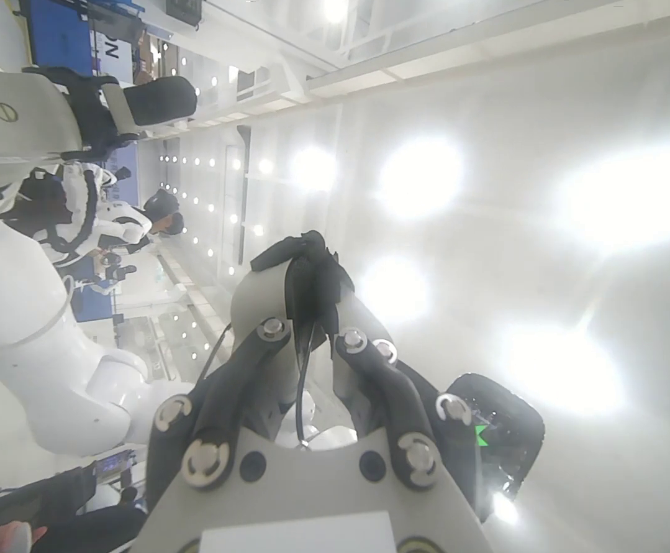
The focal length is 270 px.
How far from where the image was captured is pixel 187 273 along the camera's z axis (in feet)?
25.959

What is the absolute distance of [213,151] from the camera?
269.25 inches

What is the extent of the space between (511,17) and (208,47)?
4959 millimetres

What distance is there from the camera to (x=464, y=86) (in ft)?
14.431

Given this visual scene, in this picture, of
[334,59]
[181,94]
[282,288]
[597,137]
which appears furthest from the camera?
[334,59]

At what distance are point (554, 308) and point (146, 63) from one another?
8.309 meters

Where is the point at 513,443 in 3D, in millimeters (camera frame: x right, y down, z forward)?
(281, 264, 466)

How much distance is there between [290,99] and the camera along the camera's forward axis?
5.689 metres

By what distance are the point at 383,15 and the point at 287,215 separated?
3970 millimetres

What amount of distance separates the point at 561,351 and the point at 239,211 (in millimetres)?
6511

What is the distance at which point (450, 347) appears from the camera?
4.579 m

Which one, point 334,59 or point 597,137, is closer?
point 597,137

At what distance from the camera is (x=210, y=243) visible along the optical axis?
7254 millimetres

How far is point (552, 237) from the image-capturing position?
3.928 metres

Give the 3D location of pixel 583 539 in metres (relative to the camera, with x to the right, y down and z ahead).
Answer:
(3.117, 3.302, 3.788)

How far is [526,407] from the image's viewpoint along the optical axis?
1.615 feet

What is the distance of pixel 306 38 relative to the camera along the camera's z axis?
17.775 ft

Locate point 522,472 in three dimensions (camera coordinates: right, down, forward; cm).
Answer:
(28.8, 30.2, 45.6)

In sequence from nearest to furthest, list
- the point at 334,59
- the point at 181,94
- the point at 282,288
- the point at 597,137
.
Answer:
the point at 282,288, the point at 181,94, the point at 597,137, the point at 334,59

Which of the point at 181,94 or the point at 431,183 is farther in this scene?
the point at 431,183

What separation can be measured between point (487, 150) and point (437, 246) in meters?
1.590

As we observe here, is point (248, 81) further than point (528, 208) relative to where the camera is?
Yes

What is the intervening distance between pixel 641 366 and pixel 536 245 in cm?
178.1
